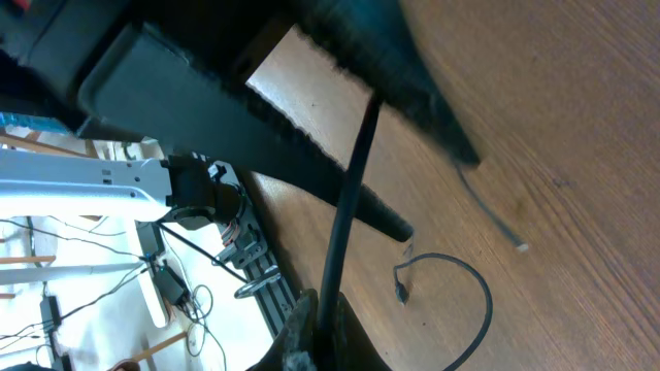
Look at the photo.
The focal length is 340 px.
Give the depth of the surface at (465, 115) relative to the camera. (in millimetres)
Estimated at 435 millimetres.
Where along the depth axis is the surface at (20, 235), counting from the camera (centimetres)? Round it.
Roughly 223 centimetres.
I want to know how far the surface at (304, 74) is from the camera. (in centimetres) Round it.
Roughly 55 centimetres.
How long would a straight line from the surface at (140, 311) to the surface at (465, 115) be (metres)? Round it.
About 1.88 metres.
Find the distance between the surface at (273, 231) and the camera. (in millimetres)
I'd estimate 525 millimetres.
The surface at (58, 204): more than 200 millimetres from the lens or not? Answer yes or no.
yes
